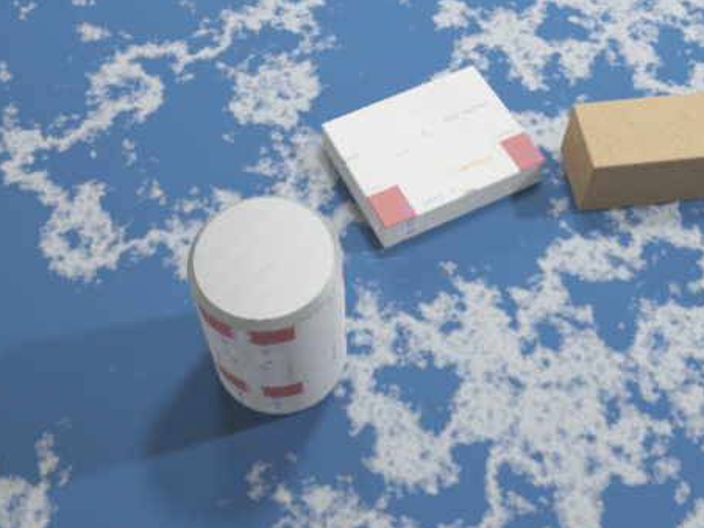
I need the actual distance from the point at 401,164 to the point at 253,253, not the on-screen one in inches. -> 6
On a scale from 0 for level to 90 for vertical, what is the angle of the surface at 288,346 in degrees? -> 90
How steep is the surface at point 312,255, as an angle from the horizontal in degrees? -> 0
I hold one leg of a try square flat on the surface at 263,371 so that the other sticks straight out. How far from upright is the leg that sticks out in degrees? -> 90
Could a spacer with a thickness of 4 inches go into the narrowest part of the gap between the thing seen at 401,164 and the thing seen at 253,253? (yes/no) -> no
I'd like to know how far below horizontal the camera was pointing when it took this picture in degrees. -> 60
